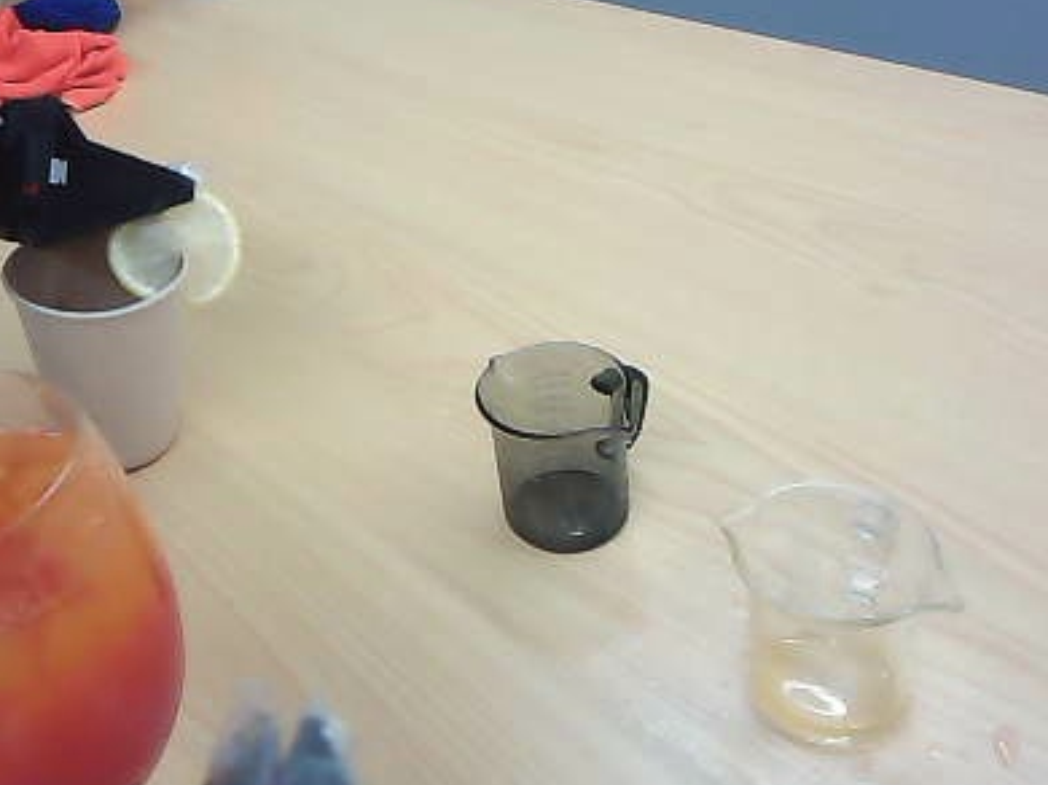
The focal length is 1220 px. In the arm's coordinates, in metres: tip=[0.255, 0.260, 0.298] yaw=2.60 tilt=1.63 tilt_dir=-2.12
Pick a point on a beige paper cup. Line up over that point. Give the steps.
Beige paper cup: at (100, 364)
Spot straight below the gripper: below the picture
Offset right in the picture ≈ -0.148 m
Offset up in the picture ≈ 0.366 m
Picture right, in the arm's axes = (cos(yaw), sin(yaw)) = (cos(2.60), sin(2.60)) = (-0.857, 0.516)
Picture up, in the arm's axes = (-sin(yaw), cos(yaw)) = (-0.516, -0.857)
Move = offset right · picture right + offset up · picture up = -0.148 · (-0.857, 0.516) + 0.366 · (-0.516, -0.857) = (-0.062, -0.390) m
New position = tip + move = (0.255, 0.260) + (-0.062, -0.390) = (0.193, -0.130) m
Distance to move = √((-0.062)² + (-0.390)²) = 0.395 m
Lined up before moving (within 0.02 m)? 0.395 ≥ 0.02, so no
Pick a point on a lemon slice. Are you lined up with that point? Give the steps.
Lemon slice: at (189, 248)
Spot straight below the gripper: below the picture
Offset right in the picture ≈ -0.110 m
Offset up in the picture ≈ 0.406 m
Picture right, in the arm's axes = (cos(yaw), sin(yaw)) = (cos(2.60), sin(2.60)) = (-0.857, 0.516)
Picture up, in the arm's axes = (-sin(yaw), cos(yaw)) = (-0.516, -0.857)
Move = offset right · picture right + offset up · picture up = -0.110 · (-0.857, 0.516) + 0.406 · (-0.516, -0.857) = (-0.115, -0.405) m
New position = tip + move = (0.255, 0.260) + (-0.115, -0.405) = (0.140, -0.145) m
Distance to move = √((-0.115)² + (-0.405)²) = 0.421 m
Lined up (within 0.02 m)? 0.421 ≥ 0.02, so no
